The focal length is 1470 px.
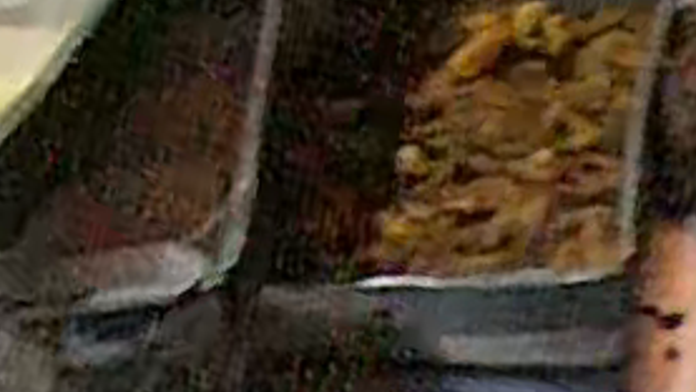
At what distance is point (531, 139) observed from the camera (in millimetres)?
880

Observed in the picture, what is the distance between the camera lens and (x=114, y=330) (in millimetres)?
588

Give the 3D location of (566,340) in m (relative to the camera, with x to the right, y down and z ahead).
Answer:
(0.115, 0.076, 0.767)

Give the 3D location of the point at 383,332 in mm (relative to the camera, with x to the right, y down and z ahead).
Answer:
(19, 71, 768)

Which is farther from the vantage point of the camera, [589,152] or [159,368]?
[589,152]

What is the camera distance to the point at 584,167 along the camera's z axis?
33.46 inches

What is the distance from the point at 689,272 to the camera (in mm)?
794

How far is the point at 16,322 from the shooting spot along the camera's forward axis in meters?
0.580

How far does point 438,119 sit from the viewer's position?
2.979ft

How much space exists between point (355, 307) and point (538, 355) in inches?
3.91

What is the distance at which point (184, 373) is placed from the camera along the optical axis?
1.966 ft

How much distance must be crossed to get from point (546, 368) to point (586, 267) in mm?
64

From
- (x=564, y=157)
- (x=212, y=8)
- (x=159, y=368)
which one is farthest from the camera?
(x=564, y=157)

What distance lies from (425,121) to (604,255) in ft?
0.660

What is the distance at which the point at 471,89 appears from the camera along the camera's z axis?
0.940 meters

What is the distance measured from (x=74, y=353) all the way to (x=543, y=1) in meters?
0.510

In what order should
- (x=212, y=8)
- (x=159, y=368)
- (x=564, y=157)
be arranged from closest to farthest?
1. (x=159, y=368)
2. (x=212, y=8)
3. (x=564, y=157)

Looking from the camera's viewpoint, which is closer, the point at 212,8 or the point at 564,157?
the point at 212,8

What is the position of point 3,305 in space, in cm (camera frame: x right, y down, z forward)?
(-13.1, 4.2, 57.5)

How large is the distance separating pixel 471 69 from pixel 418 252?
20.7cm

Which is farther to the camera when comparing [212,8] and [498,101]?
[498,101]

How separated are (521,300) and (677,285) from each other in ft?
0.301

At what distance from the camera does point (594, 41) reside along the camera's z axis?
3.126 ft
